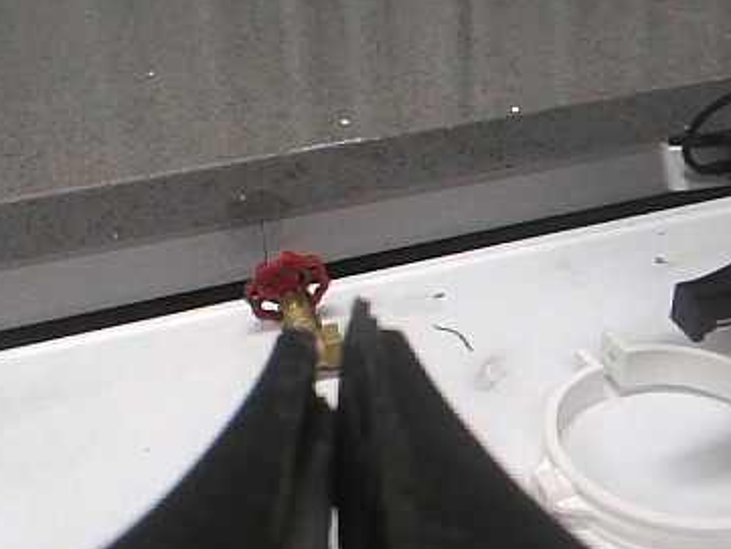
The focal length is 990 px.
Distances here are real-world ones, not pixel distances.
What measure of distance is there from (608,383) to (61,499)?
281mm

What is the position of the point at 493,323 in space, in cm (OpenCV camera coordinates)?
(7.6, 2.9, 60.1)

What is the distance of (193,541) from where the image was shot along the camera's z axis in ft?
0.24

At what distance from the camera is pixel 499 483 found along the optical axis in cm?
8.6

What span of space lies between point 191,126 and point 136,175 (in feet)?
0.25

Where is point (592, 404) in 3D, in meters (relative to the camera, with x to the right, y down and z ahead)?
(0.117, 0.066, 0.526)

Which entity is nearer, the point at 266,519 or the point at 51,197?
the point at 266,519

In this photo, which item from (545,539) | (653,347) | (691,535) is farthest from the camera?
(653,347)

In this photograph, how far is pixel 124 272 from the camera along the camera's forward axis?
613 millimetres

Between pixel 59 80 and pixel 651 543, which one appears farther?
pixel 59 80

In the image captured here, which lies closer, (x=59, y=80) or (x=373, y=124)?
(x=373, y=124)

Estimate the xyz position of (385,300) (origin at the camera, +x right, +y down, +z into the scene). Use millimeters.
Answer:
(13, 16, 628)

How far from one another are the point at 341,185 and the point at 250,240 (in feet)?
0.22

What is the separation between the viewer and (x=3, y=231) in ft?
1.89

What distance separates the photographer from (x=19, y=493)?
1.635 feet

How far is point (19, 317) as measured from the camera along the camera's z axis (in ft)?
2.00

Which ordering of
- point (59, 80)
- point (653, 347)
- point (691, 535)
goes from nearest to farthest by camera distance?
point (691, 535) < point (653, 347) < point (59, 80)

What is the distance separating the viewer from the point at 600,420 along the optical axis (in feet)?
1.70

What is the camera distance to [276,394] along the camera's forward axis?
10.4 cm

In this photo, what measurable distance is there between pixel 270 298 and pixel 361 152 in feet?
0.35

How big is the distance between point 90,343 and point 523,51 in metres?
0.38

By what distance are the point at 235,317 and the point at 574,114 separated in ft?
0.83

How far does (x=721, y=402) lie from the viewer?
52.5 cm
